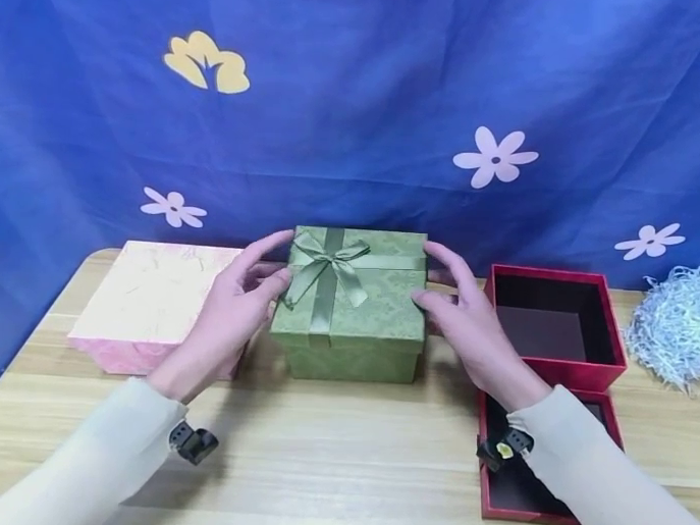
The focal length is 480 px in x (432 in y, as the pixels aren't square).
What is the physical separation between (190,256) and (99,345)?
0.14m

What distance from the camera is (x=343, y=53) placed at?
0.42m

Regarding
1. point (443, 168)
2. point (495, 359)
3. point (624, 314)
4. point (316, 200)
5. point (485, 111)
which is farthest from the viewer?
point (624, 314)

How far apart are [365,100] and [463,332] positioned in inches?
10.30

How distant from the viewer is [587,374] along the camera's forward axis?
20.11 inches

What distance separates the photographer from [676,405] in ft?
1.84

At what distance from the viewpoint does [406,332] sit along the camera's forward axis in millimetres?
467

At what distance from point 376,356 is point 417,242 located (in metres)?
0.15

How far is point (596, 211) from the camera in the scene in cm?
56.4

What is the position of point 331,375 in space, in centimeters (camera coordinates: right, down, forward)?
(-2.1, 14.8, 57.4)

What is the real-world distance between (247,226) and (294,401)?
0.25 metres

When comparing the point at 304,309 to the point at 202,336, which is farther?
the point at 304,309

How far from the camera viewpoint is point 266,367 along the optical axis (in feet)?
1.96

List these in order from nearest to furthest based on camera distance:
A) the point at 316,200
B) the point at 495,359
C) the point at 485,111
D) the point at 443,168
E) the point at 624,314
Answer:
the point at 495,359
the point at 485,111
the point at 443,168
the point at 316,200
the point at 624,314

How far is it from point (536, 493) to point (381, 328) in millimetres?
257

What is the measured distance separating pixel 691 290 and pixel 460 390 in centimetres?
32.4

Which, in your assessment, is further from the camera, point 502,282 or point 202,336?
point 502,282

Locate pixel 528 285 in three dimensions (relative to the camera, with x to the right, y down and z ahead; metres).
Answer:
(0.232, 0.033, 0.604)

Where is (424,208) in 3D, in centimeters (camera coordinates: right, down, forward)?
(9.0, -7.1, 57.0)

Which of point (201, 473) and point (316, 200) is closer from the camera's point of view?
point (201, 473)

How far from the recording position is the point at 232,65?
17.10 inches

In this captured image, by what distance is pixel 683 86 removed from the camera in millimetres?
415

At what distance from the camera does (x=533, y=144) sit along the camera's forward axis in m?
0.47
